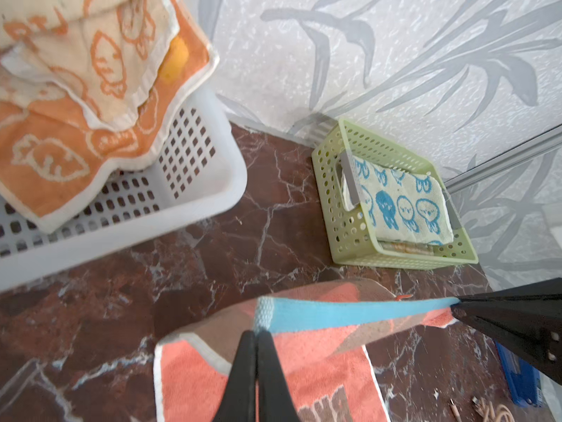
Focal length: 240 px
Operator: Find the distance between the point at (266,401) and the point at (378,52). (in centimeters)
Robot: 42.9 centimeters.
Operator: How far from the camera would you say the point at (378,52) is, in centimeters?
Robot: 36.6 centimeters.
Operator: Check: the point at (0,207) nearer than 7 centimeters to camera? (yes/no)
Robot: No.
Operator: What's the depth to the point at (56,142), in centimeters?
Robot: 19.8 centimeters.
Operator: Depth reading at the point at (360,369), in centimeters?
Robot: 31.4 centimeters.
